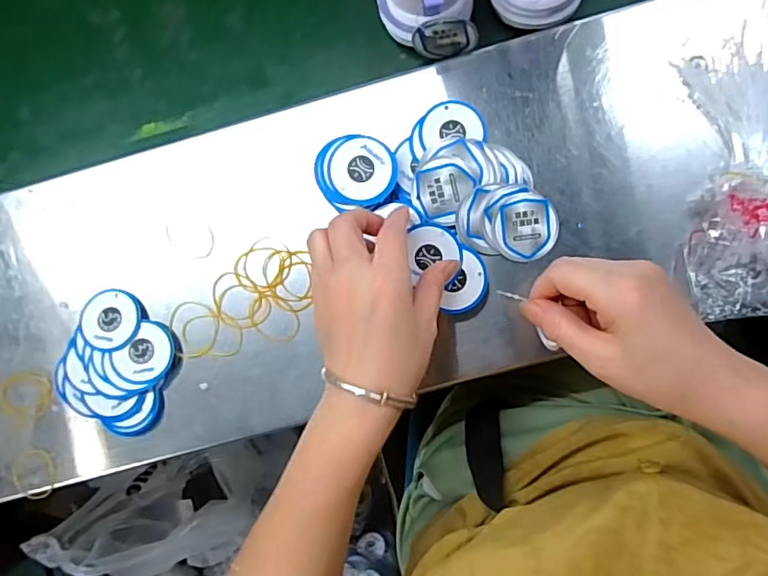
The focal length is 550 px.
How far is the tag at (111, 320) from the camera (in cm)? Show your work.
Edges: (78, 319), (145, 318)
True size: about 5.3 cm
Size in pixels = sqrt((145 - 78)^2 + (319 - 318)^2) = 67 px
Distance from the camera = focal length * true size / size in pixels = 550 * 5.3 / 67 = 43.5 cm
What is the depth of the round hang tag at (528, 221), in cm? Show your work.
Edges: (523, 189), (523, 262)
True size: about 5.4 cm
Size in pixels = 262 - 189 = 73 px
Distance from the camera = focal length * true size / size in pixels = 550 * 5.4 / 73 = 40.7 cm
